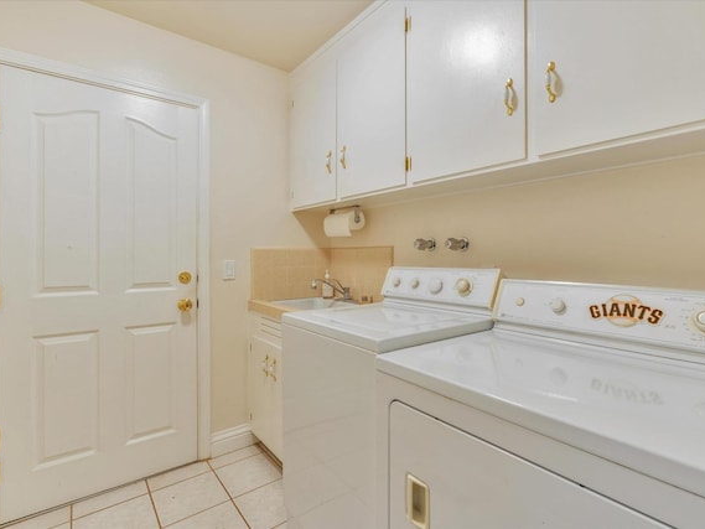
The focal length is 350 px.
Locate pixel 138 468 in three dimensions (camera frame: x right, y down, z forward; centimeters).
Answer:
(-113, 108, 190)

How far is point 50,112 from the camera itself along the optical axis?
1692 millimetres

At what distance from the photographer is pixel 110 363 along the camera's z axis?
6.04 feet

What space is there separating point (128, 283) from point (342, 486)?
1.52 metres

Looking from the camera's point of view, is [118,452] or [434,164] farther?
[118,452]

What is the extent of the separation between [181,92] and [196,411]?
1.83 metres

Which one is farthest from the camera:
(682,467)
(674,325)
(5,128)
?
(5,128)

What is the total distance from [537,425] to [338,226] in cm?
169

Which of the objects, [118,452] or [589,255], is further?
[118,452]

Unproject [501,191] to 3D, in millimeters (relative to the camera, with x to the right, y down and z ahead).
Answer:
(645, -316, 1502)

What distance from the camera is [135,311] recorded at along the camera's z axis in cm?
190

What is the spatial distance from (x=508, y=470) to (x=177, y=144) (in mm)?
2141

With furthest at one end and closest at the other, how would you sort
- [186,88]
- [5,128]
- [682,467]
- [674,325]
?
[186,88] → [5,128] → [674,325] → [682,467]

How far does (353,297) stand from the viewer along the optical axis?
2.30 m

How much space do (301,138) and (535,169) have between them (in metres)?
1.50

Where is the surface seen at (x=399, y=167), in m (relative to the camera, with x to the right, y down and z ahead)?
(0.21, -0.43, 1.55)

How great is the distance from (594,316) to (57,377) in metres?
2.25

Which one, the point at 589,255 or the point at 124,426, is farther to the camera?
the point at 124,426

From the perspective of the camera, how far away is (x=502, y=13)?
1.13m

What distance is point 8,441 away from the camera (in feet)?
5.34

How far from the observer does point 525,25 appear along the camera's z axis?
3.53 feet

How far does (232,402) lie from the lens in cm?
221

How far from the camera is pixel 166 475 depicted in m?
1.95
